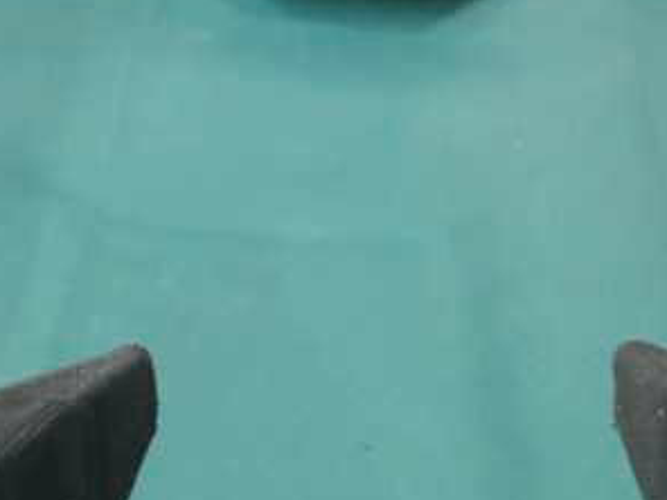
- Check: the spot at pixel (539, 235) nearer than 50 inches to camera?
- Yes
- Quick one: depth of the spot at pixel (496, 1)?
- 27.6 inches
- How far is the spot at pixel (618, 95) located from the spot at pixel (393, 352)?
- 7.8 inches
